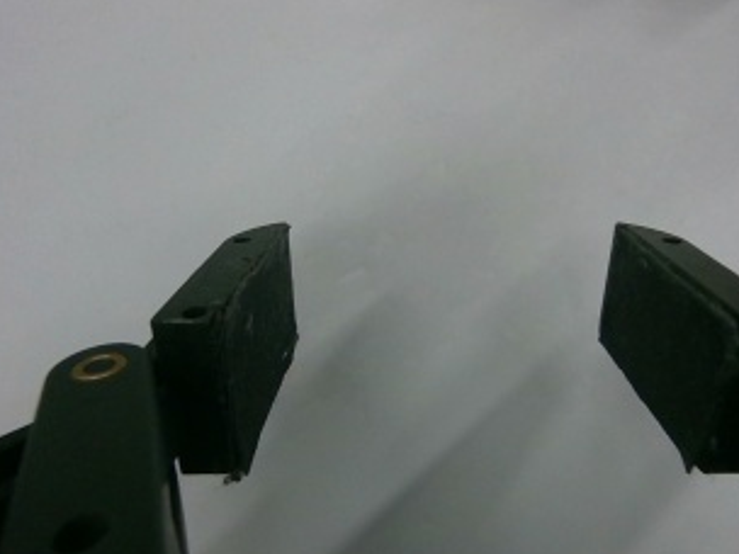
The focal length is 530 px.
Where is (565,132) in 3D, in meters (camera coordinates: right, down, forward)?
(0.052, -0.039, 0.137)

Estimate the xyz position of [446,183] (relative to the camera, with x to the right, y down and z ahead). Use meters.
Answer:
(0.020, -0.024, 0.133)

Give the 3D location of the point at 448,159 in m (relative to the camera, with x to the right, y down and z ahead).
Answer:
(0.021, -0.031, 0.136)

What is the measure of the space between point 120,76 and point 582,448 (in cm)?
15.1

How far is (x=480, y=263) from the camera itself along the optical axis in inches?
4.95

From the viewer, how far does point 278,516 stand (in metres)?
0.110

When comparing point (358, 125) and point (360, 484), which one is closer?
point (360, 484)

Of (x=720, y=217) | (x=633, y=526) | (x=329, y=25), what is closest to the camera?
(x=633, y=526)

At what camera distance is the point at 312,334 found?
0.402 feet

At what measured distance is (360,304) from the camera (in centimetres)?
12.4

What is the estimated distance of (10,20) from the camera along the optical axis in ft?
0.516

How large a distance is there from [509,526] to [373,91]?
4.41 inches

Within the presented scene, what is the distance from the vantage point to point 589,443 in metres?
0.111

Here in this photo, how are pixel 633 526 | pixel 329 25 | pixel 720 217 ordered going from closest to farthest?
pixel 633 526, pixel 720 217, pixel 329 25

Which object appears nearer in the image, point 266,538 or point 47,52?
point 266,538

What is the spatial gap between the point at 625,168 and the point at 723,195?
0.084 ft

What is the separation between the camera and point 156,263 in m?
0.130

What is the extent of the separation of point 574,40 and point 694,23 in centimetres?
3.7

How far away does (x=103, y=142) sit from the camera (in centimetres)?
14.2

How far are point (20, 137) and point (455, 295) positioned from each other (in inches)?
4.71

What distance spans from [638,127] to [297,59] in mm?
95

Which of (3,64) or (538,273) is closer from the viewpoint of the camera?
(538,273)

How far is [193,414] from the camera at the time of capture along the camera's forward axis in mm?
75
